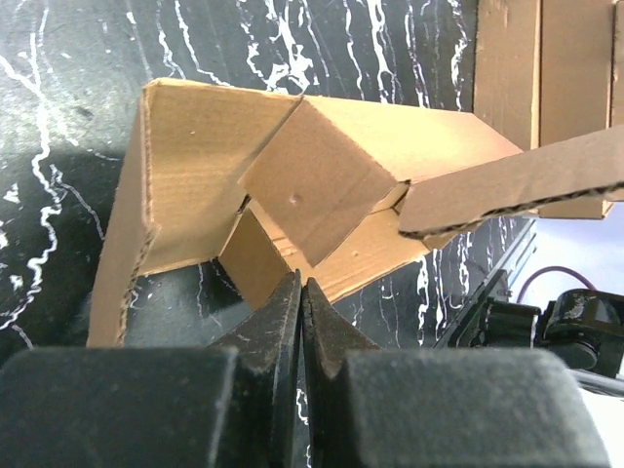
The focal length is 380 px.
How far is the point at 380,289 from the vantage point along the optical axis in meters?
0.307

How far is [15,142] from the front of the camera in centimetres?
12.7

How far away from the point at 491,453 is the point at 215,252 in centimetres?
16.5

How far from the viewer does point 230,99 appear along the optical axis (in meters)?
0.112

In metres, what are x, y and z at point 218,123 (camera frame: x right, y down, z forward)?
(-0.026, -0.034, 0.116)

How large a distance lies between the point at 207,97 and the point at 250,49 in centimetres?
10.9

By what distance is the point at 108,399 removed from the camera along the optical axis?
1.21 inches

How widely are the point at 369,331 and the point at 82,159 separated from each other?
0.749ft

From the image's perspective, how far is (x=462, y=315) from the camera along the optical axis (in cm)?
45.6

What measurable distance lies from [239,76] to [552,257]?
2.307 feet

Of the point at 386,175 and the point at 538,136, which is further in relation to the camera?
the point at 538,136

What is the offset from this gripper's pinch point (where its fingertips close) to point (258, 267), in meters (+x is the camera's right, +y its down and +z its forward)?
(-0.019, -0.005, 0.022)

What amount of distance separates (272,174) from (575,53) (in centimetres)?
42.7

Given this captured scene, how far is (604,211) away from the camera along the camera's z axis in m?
0.406

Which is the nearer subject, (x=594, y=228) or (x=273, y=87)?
(x=273, y=87)

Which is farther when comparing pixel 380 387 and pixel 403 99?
pixel 403 99

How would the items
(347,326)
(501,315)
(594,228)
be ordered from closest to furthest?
(347,326), (501,315), (594,228)

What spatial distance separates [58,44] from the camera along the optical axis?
0.441 feet

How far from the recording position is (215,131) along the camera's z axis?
4.64 inches

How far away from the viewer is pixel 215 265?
18.9cm

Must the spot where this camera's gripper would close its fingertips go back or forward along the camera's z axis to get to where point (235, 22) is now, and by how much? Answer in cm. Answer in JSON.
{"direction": "forward", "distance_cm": 4.1}

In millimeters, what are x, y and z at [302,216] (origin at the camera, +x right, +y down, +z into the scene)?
(-1, -7, 131)

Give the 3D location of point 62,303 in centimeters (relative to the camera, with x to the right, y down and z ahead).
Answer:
(-8.9, 2.5, 13.9)

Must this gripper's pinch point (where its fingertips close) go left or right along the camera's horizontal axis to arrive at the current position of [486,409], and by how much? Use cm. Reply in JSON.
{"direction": "right", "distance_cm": 1.6}

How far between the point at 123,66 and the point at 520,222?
645 millimetres

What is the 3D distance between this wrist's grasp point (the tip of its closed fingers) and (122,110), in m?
0.100

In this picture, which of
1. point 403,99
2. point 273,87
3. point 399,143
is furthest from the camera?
point 403,99
